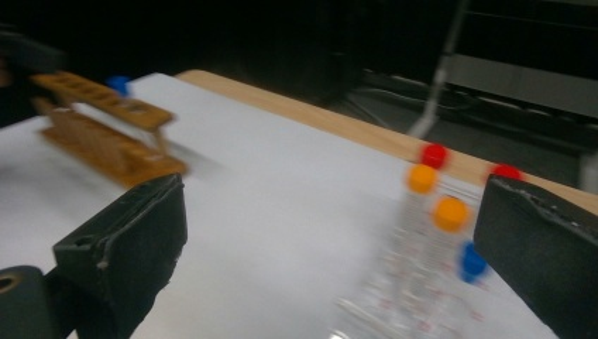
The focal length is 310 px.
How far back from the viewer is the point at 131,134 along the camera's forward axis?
1.508 ft

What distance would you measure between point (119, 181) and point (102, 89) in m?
0.122

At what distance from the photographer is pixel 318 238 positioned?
1.036 ft

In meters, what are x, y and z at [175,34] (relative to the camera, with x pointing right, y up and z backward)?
(-0.525, 0.575, -1.305)

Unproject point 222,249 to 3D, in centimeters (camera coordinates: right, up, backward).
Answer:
(-7.6, -7.9, -30.3)

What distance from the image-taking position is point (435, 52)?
1.956 metres

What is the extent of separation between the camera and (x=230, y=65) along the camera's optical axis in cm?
169.1

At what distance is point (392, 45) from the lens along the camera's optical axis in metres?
2.031

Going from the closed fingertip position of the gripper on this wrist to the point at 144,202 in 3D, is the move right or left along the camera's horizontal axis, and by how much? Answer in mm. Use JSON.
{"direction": "left", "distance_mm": 45}

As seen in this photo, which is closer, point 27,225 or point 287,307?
point 287,307

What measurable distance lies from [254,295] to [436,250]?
15.5 cm

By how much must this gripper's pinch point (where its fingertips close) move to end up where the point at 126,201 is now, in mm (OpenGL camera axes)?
(-49, -1, 41)

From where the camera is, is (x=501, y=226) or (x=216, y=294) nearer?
(x=501, y=226)

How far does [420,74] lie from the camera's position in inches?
81.41

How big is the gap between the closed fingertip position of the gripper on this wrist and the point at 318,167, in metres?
0.296

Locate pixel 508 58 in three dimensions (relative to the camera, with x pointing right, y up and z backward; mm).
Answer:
(1076, 566, -1559)

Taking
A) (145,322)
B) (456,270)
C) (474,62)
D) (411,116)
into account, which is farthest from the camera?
(411,116)

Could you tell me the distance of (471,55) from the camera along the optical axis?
4.995 feet

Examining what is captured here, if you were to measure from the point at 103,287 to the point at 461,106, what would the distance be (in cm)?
210.7

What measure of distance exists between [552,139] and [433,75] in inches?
30.32

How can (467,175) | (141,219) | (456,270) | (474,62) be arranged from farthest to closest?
1. (474,62)
2. (467,175)
3. (456,270)
4. (141,219)

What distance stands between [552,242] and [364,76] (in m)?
2.265

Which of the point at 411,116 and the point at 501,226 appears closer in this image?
the point at 501,226

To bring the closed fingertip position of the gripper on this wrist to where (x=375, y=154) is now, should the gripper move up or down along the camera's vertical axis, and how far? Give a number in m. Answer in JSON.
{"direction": "up", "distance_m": 0.027}

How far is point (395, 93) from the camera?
202.1 centimetres

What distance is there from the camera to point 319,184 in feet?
1.250

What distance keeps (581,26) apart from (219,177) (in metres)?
1.913
